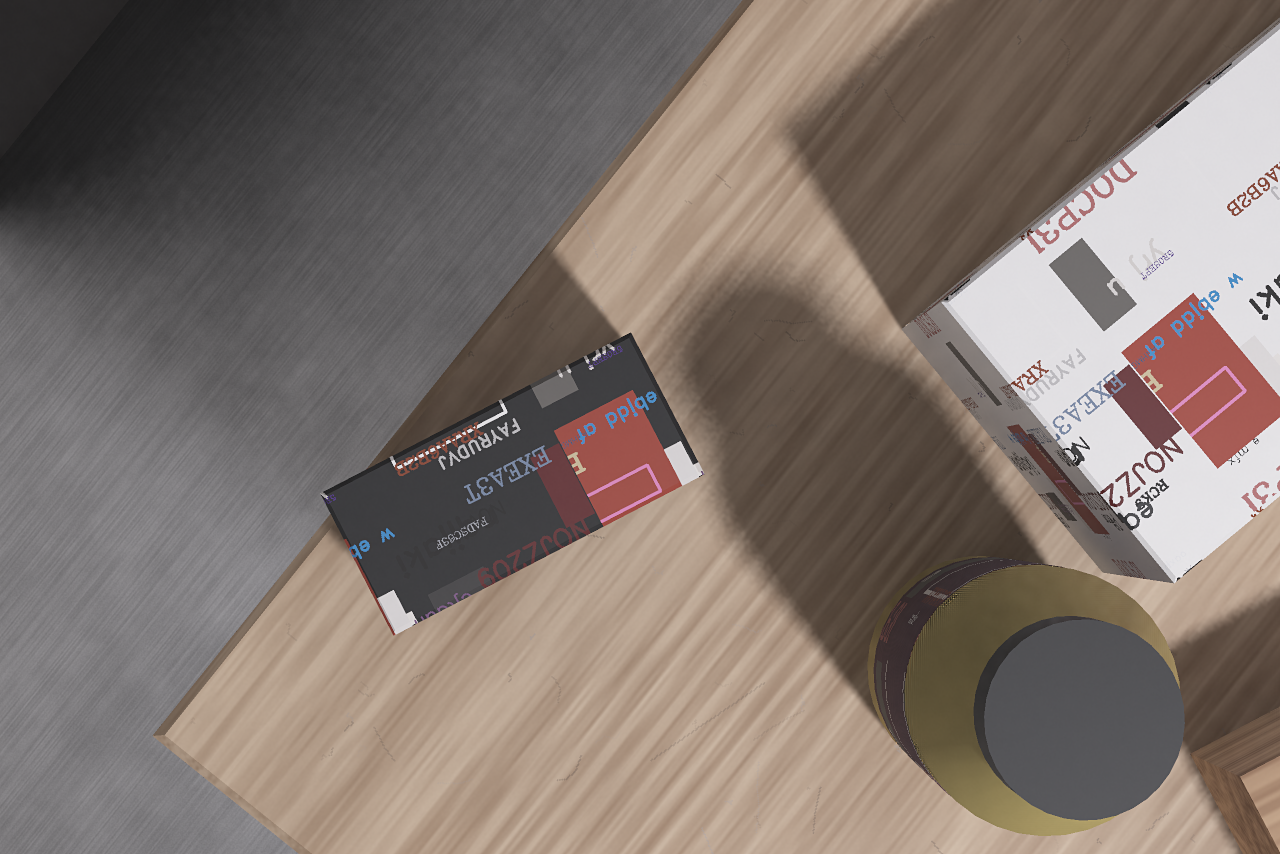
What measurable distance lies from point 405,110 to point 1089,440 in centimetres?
91.4

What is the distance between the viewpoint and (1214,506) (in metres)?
0.451

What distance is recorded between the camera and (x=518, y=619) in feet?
1.715

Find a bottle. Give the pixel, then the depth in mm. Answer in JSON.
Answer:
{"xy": [1028, 692], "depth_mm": 398}

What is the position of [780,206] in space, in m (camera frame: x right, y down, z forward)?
(0.028, -0.043, 0.525)

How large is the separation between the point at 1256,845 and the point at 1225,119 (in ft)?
0.459

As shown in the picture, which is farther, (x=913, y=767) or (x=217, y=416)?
(x=217, y=416)

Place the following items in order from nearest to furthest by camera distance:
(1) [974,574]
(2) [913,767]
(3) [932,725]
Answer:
(3) [932,725] → (1) [974,574] → (2) [913,767]

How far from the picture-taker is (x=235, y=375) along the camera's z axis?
1.327 metres

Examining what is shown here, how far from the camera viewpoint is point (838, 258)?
52.5 cm

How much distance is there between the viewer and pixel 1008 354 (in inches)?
17.78

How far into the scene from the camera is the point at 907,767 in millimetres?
522

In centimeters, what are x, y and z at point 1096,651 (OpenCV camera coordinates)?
(6.8, 3.4, 39.8)

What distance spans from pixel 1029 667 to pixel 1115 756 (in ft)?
0.060

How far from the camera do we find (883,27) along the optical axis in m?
0.526

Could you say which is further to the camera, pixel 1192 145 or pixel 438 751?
pixel 438 751

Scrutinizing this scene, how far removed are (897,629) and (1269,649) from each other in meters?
0.087

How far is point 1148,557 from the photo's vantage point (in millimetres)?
456
